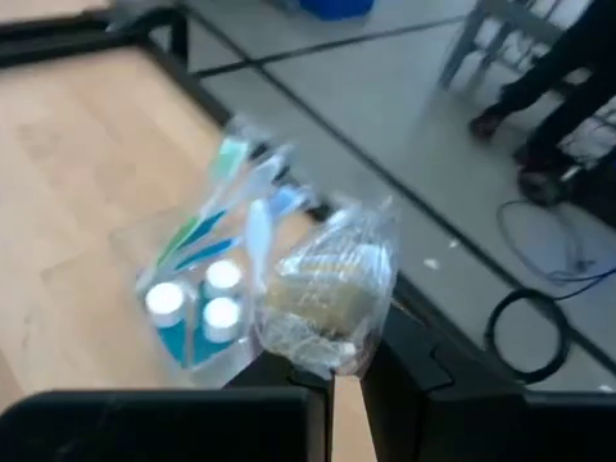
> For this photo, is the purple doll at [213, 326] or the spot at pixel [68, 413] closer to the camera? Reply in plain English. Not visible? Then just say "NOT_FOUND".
NOT_FOUND
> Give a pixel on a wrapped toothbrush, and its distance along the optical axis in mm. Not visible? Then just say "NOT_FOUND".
[326, 289], 77 millimetres
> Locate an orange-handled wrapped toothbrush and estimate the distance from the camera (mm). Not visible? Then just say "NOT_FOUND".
NOT_FOUND
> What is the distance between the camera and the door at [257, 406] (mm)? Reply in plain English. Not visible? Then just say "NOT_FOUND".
NOT_FOUND
